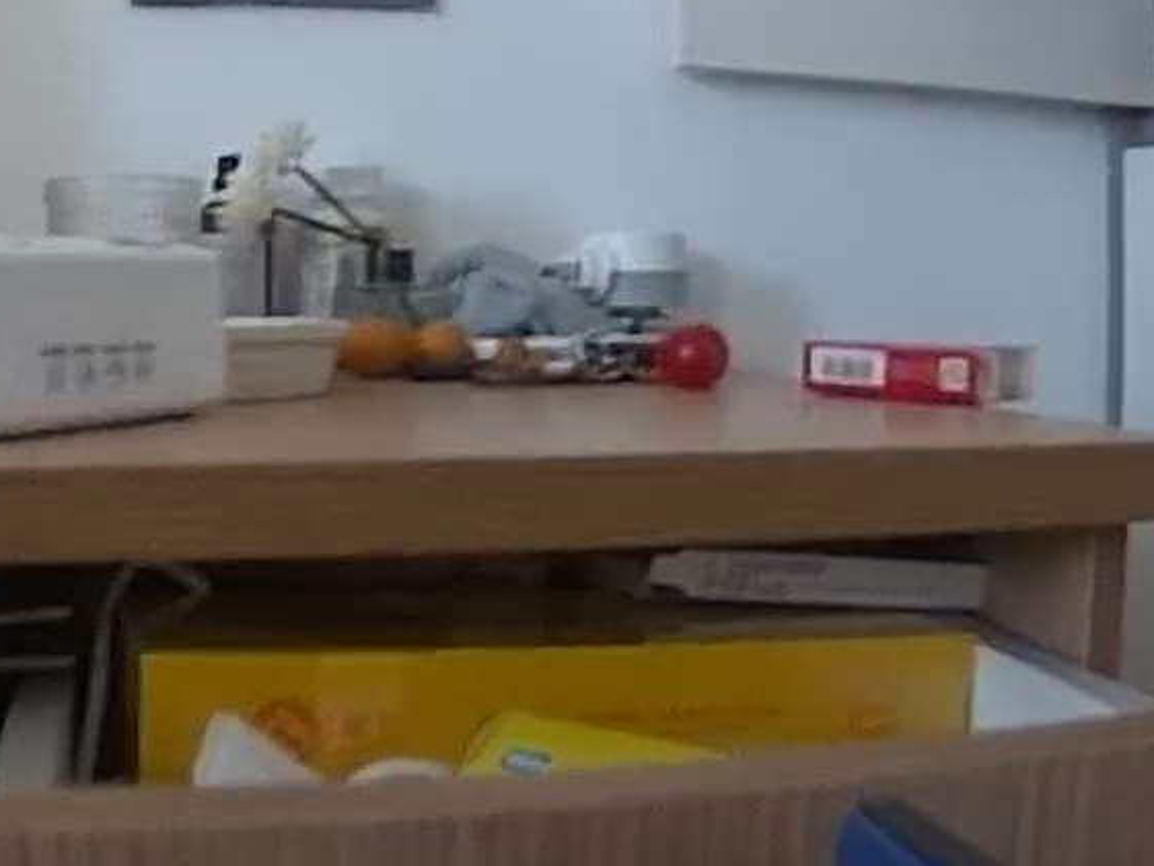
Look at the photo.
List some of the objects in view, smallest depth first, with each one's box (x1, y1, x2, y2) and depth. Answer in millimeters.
- yellow box: [136, 594, 975, 784]; 418 mm
- red small box: [800, 339, 1035, 407]; 576 mm
- white small container: [222, 317, 348, 403]; 584 mm
- red ball: [652, 323, 730, 391]; 640 mm
- white small container: [43, 173, 204, 245]; 698 mm
- orange fruit: [337, 317, 416, 376]; 711 mm
- gray cloth: [411, 245, 609, 337]; 766 mm

